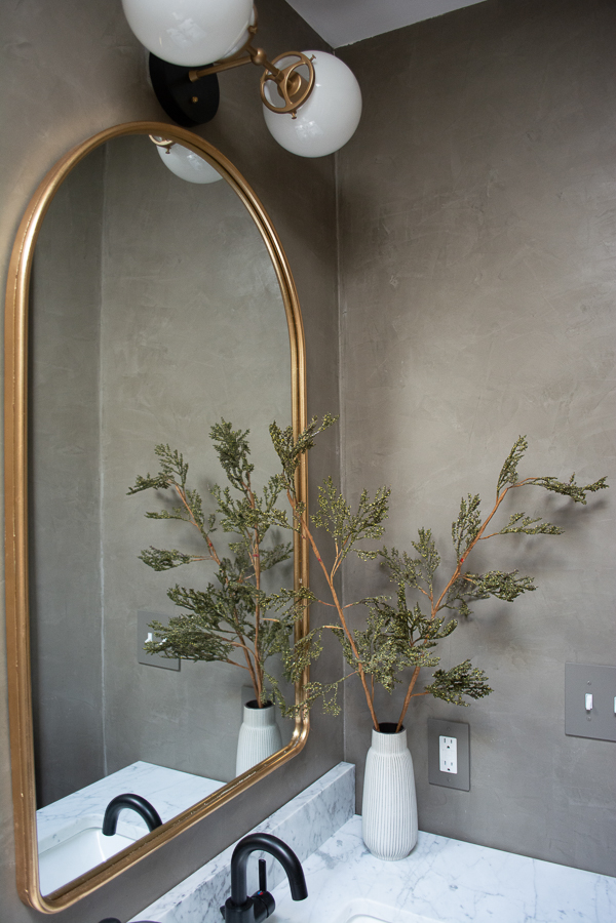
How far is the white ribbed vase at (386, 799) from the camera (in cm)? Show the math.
Edges: (390, 723), (390, 860)
Actual size: about 24.4 cm
Size in pixels = 860 - 723 = 137 px
Focal length: about 630 px
Depth = focal length * actual size / size in pixels = 630 * 24.4 / 137 = 112.2 cm
